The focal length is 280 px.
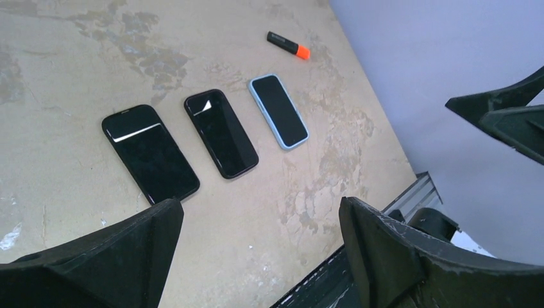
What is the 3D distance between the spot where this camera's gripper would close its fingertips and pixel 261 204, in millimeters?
332

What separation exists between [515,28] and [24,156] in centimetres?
82.9

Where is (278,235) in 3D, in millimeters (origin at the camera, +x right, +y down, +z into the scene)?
(3, 135, 475)

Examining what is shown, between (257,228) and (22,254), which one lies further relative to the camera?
(257,228)

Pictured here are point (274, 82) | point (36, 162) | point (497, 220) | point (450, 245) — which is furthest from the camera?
point (497, 220)

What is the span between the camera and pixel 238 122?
0.485 metres

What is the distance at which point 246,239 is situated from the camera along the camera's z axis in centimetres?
44.2

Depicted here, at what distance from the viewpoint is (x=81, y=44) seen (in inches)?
15.45

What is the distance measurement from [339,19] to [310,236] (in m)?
0.625

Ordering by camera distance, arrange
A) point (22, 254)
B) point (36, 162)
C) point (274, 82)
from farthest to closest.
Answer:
point (274, 82) → point (36, 162) → point (22, 254)

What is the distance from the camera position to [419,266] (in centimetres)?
7.5

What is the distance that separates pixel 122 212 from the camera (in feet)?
1.185

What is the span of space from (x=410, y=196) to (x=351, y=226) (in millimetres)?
655

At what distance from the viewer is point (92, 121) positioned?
37.2 centimetres

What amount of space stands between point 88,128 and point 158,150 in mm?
91

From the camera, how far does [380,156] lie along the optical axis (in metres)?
0.692

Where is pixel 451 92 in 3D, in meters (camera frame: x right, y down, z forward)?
(0.419, -0.153, 0.653)

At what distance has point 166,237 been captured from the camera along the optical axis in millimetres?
129

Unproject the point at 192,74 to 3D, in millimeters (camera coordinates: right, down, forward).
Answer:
(-144, -141, 475)

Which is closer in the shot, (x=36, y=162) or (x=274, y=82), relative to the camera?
(x=36, y=162)

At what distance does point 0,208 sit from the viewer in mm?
301

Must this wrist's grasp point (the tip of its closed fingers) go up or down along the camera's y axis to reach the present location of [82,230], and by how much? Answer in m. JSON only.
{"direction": "down", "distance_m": 0.065}

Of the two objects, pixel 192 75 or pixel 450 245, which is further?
pixel 192 75

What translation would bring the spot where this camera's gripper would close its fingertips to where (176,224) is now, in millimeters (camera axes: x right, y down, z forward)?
(-43, 10, -8)

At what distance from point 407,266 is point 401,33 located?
2.460 ft

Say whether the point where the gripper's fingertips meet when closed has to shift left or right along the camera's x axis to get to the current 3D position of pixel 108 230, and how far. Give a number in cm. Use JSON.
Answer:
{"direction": "left", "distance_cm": 5.3}
